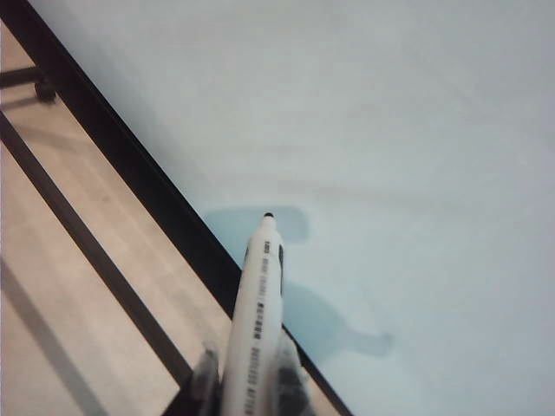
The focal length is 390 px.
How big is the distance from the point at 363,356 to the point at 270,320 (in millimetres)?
210

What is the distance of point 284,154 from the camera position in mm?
268

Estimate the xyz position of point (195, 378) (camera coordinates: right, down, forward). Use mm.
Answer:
(-19, 37, 86)

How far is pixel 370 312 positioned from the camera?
270mm

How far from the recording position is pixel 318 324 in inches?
12.47

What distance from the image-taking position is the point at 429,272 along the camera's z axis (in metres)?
0.224

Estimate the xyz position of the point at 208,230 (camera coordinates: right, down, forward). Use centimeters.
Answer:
(-7.2, 2.3, 38.1)

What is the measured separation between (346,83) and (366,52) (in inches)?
0.79

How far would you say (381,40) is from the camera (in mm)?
190

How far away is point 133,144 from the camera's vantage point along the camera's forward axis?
0.412m

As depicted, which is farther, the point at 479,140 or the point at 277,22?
the point at 277,22

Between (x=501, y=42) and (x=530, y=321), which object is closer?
(x=501, y=42)

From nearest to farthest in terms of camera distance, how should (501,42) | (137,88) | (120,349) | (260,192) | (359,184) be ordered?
1. (501,42)
2. (359,184)
3. (260,192)
4. (137,88)
5. (120,349)

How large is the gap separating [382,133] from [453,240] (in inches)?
2.63

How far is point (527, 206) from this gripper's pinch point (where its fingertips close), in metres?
0.146

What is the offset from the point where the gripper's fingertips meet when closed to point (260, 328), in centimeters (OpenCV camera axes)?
(0.3, -0.4, 1.0)

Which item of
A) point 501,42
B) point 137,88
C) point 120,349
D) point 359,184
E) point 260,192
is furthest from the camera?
point 120,349

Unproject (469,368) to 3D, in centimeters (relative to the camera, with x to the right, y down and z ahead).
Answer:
(10.9, 9.4, 23.1)

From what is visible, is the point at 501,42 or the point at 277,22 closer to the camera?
the point at 501,42

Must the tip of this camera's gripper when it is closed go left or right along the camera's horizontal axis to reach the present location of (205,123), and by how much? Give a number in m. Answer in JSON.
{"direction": "left", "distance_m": 0.053}

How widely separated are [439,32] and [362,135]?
6.4 cm

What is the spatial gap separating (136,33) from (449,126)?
0.277 meters

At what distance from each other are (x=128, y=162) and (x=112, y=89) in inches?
3.14

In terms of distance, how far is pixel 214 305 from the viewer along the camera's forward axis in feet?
1.163

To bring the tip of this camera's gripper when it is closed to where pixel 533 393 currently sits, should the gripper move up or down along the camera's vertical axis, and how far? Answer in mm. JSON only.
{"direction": "down", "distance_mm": 62}

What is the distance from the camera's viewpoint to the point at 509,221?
0.182 metres

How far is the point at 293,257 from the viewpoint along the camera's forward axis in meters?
0.306
